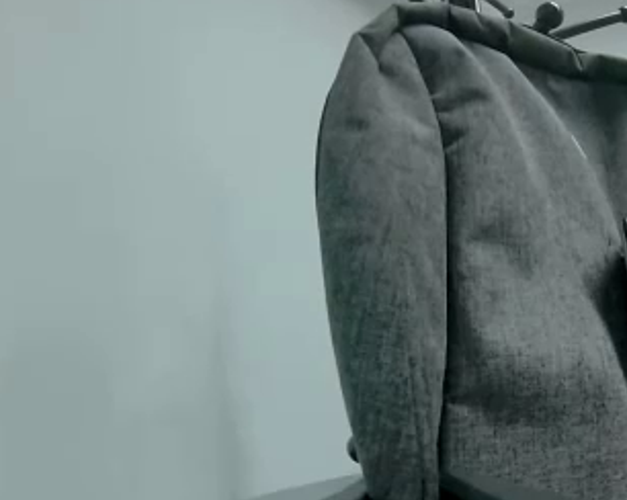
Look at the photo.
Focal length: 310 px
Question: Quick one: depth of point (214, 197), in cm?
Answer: Approximately 89 cm

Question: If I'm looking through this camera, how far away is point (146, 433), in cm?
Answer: Approximately 65 cm

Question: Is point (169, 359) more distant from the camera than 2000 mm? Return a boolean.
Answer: False

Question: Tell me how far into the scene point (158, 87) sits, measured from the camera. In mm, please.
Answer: Approximately 829 mm

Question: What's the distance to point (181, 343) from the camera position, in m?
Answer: Approximately 0.76 m

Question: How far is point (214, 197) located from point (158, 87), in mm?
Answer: Approximately 341 mm

